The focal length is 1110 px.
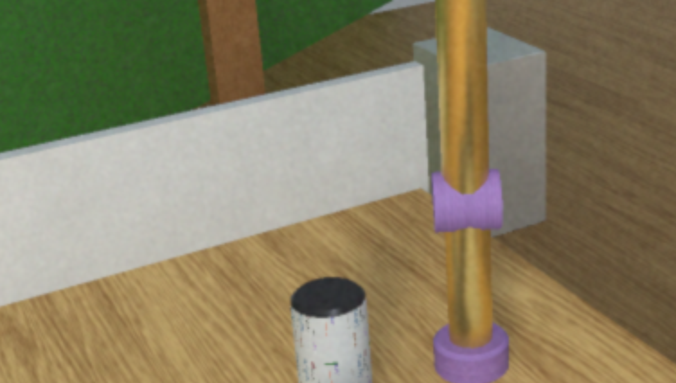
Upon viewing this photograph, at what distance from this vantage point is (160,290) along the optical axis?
1.26 m

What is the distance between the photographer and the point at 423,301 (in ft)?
3.90

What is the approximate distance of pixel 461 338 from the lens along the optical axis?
1034 mm

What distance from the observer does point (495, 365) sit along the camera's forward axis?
1.03 meters

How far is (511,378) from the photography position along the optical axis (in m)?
1.05

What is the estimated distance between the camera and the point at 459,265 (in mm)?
1001

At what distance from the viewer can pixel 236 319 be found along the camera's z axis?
1189 mm

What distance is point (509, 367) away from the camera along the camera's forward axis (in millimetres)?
1062
